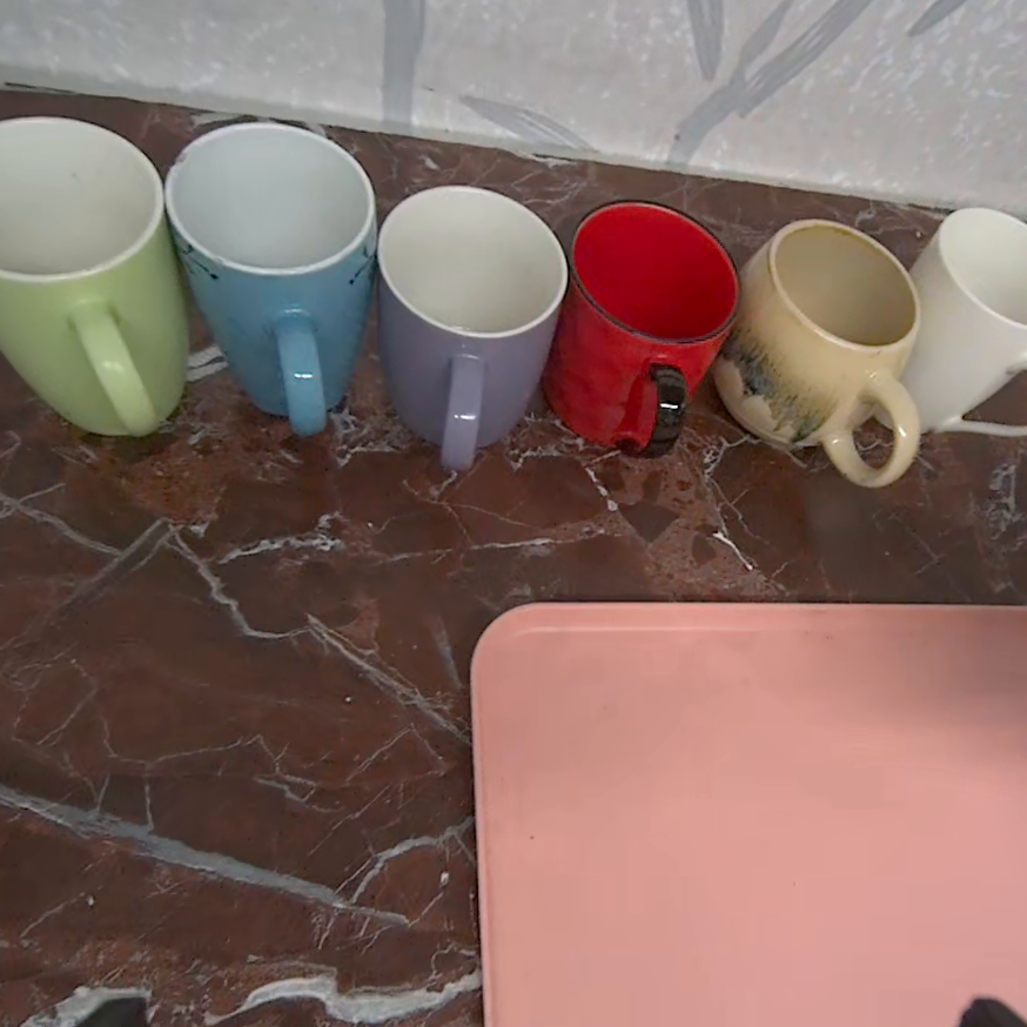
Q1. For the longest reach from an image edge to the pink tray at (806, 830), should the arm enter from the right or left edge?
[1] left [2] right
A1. 1

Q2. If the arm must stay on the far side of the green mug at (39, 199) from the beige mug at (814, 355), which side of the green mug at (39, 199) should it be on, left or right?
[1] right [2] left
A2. 2

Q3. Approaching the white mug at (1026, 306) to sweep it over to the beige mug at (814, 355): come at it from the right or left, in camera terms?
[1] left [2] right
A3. 2

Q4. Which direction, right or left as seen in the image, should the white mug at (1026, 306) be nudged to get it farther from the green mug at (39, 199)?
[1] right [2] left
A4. 1

